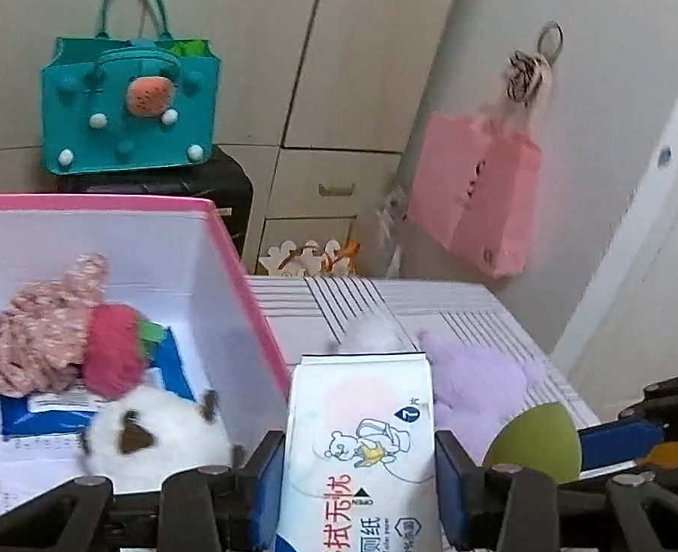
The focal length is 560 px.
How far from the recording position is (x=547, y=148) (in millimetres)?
1031

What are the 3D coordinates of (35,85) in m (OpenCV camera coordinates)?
(-0.572, -0.366, 0.910)

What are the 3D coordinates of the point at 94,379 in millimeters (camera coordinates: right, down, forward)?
(-150, 61, 317)

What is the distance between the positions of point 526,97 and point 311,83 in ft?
1.537

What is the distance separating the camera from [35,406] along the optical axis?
11.92 inches

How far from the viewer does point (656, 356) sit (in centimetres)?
117.8

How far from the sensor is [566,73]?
977 mm

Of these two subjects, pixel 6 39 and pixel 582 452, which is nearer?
pixel 582 452

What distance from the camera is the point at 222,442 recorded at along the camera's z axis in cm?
27.8

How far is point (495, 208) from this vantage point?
1.057m

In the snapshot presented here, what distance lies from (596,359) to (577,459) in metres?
1.011

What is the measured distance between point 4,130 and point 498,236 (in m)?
0.976

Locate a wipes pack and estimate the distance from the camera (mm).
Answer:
[360,489], 136 mm

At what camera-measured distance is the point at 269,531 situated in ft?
0.379

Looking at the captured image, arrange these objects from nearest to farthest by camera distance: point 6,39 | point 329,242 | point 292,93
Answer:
point 6,39 → point 292,93 → point 329,242

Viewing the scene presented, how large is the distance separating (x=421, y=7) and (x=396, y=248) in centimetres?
59.9

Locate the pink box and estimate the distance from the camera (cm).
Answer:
(62,210), 34.6 cm

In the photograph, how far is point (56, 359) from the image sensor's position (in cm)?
28.7

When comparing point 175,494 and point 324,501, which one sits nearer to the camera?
point 175,494
